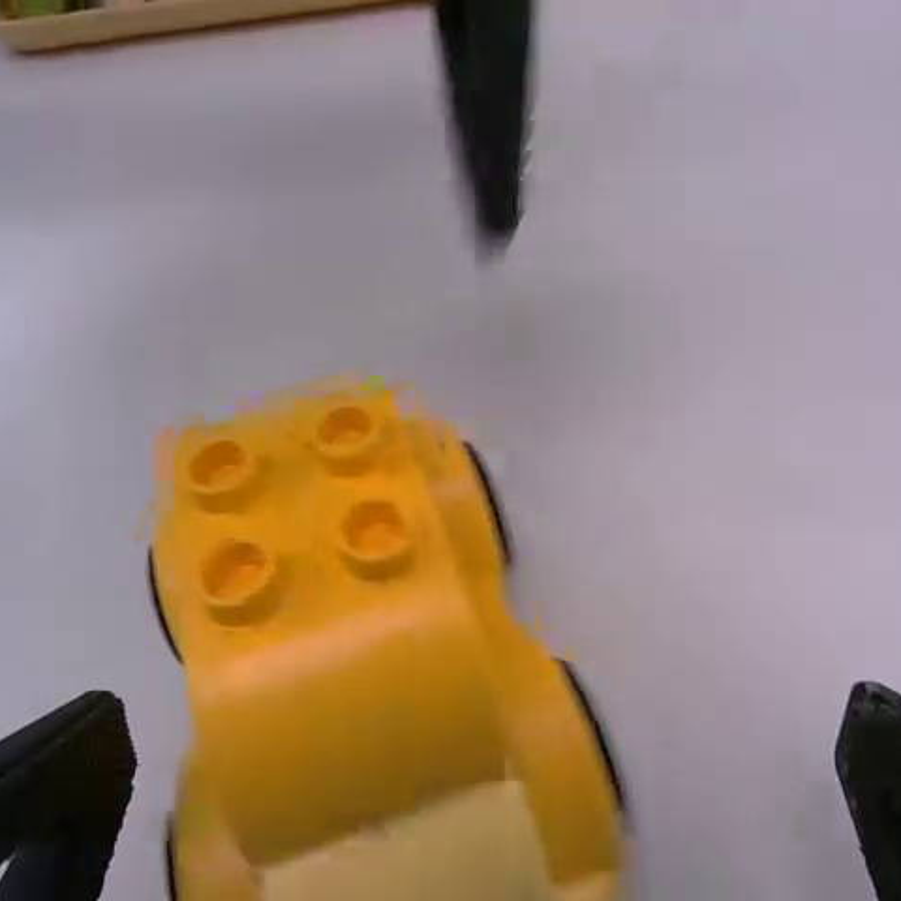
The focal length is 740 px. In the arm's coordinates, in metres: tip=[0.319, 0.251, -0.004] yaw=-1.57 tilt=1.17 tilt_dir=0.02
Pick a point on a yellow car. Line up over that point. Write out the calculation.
Yellow car: pixel (372, 641)
Going straight down, the gripper lands at: (482, 729)
Gap right in the picture ≈ -0.011 m
Gap up in the picture ≈ 0.003 m
Picture right, in the arm's axes = (cos(yaw), sin(yaw)) = (cos(-1.57), sin(-1.57)) = (0.001, -1.000)
Picture up, in the arm's axes = (-sin(yaw), cos(yaw)) = (1.000, 0.001)
Move = gap right · picture right + gap up · picture up = -0.011 · (0.001, -1.000) + 0.003 · (1.000, 0.001) = (0.003, 0.011) m
New position = tip + move = (0.319, 0.251) + (0.003, 0.011) = (0.322, 0.262) m
Distance to move = √(0.003² + 0.011²) = 0.011 m
Lined up before the move (within 0.02 m)? 0.011 < 0.02, so yes
